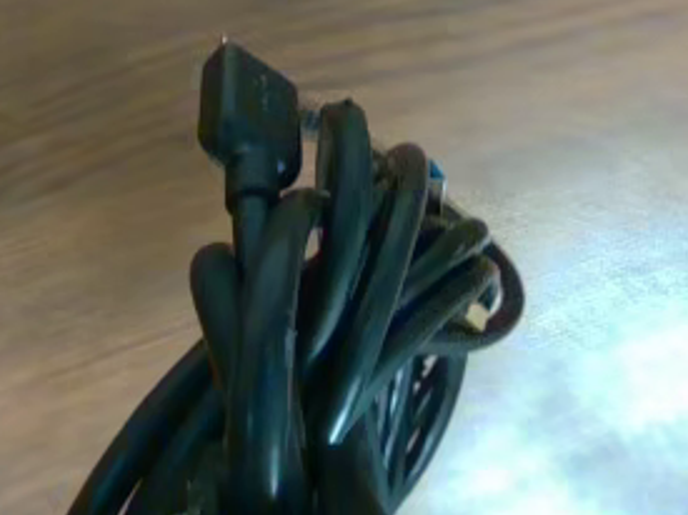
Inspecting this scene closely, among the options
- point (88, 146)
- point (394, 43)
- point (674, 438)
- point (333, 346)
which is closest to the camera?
point (333, 346)

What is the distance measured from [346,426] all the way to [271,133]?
3.9 centimetres

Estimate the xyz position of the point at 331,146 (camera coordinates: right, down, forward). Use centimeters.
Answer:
(-0.2, -1.4, 10.2)

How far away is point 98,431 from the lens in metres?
0.291

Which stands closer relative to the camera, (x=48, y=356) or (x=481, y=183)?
(x=48, y=356)

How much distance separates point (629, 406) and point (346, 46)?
0.669ft

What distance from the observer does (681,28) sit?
1.210ft

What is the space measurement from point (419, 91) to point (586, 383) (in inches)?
5.84

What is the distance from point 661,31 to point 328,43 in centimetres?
15.9

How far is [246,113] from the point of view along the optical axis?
0.105 m

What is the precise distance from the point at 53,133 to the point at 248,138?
0.197 m

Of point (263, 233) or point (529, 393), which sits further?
point (529, 393)

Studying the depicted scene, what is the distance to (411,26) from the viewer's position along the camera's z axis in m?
0.321

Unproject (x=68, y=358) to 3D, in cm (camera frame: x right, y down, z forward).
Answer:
(-9.8, 3.6, 28.4)

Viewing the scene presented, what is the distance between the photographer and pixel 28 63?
27.0cm

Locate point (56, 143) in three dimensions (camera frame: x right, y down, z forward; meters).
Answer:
(-0.101, -0.040, 0.276)

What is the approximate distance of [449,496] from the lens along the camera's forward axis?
34.6 cm

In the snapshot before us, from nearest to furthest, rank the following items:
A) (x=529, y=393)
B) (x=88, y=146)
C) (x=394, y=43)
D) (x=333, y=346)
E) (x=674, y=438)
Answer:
(x=333, y=346) < (x=88, y=146) < (x=394, y=43) < (x=529, y=393) < (x=674, y=438)

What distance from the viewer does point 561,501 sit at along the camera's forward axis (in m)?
0.366

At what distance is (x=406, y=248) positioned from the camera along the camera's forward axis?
0.324ft

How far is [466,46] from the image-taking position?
1.086 feet

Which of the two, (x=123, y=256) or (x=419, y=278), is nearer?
(x=419, y=278)
